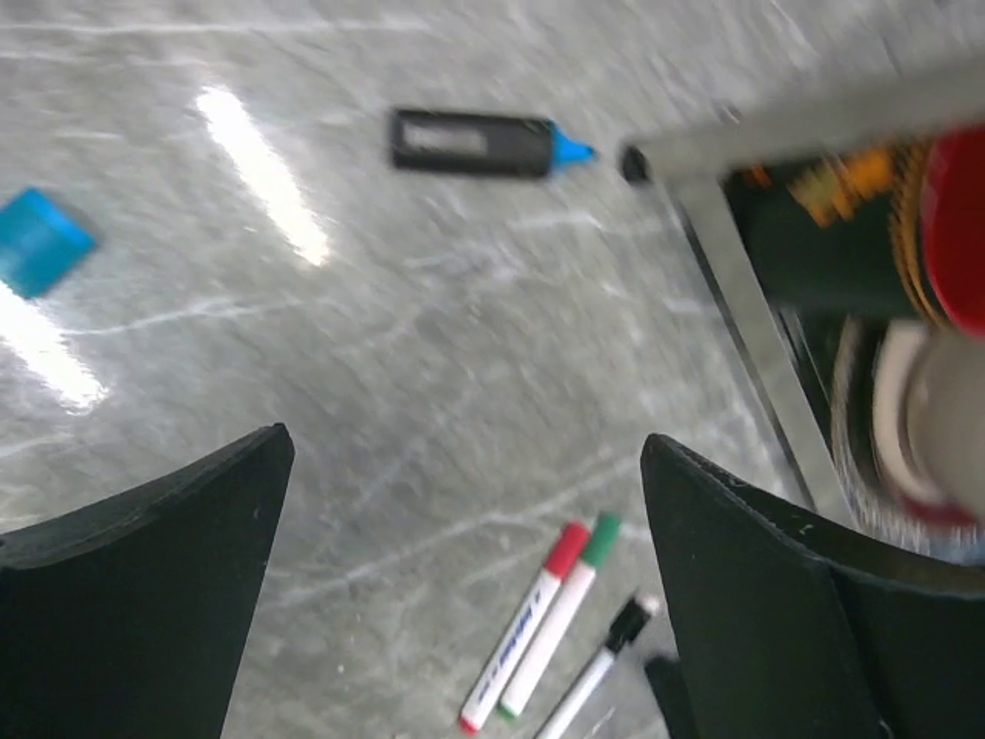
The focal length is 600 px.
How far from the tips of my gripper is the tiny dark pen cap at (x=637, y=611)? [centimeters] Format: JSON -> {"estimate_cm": 25.5}
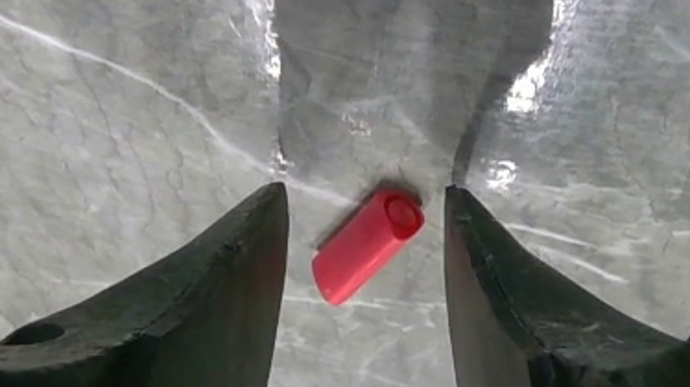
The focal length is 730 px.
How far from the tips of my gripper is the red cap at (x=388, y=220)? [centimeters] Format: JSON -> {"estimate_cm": 0.7}
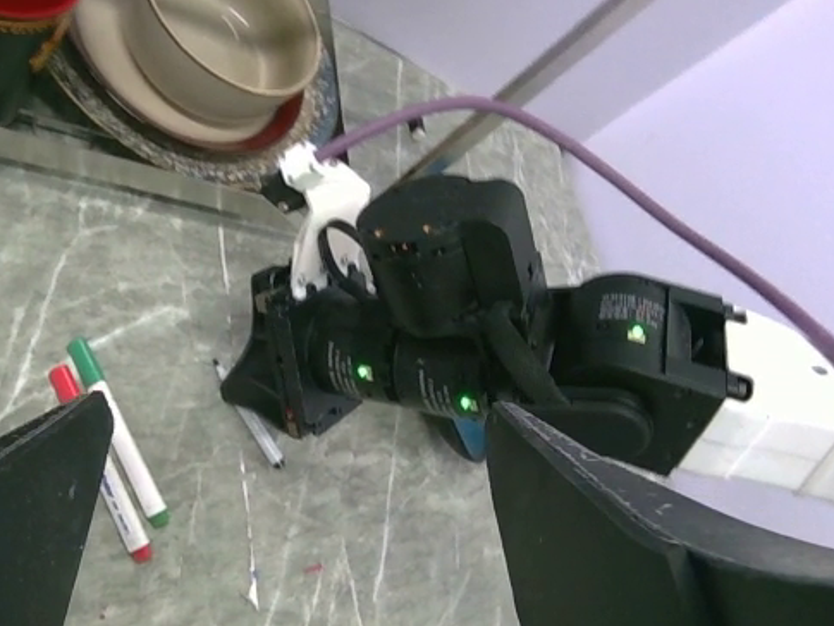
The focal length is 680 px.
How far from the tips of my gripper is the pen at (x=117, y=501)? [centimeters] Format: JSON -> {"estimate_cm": 27.4}
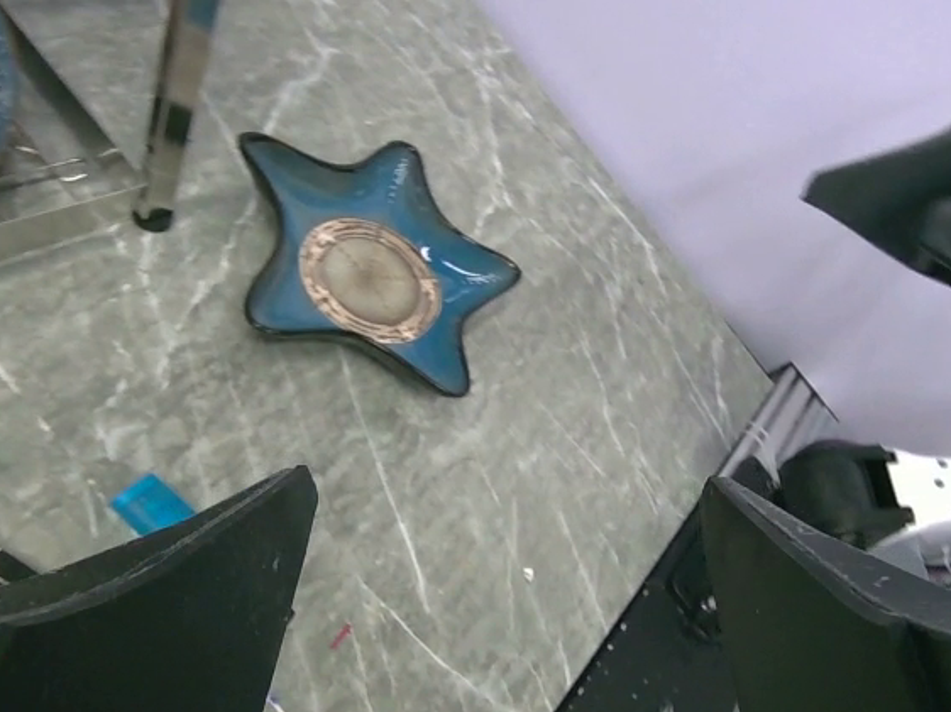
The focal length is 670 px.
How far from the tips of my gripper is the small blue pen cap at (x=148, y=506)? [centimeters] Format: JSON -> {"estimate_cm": 26.2}
